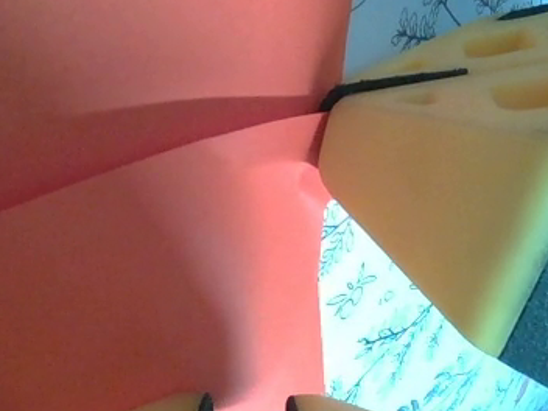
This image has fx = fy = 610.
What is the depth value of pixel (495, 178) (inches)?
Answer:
3.0 in.
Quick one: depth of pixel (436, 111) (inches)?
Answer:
3.3 in.
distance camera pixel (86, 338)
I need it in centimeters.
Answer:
7.8 cm.
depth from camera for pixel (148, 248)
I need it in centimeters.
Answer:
8.2 cm.
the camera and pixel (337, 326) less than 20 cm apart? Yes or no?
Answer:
Yes.
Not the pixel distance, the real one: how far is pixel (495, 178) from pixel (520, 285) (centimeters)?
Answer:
1.4 cm.
